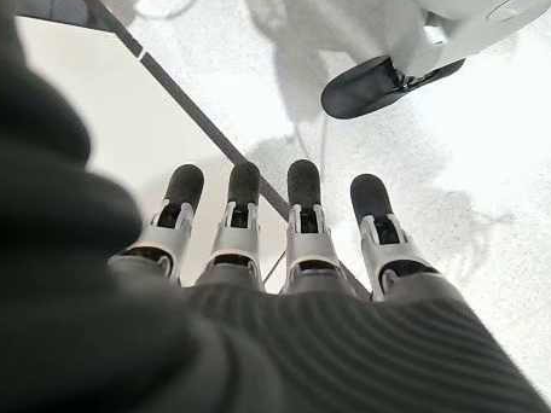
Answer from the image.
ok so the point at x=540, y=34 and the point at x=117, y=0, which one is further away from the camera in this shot the point at x=117, y=0
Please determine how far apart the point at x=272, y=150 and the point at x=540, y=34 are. about 34.6 centimeters
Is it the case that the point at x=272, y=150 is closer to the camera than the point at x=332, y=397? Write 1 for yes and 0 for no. 0
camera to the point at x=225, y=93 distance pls about 54.1 centimeters
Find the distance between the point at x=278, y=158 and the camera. about 54.8 centimeters
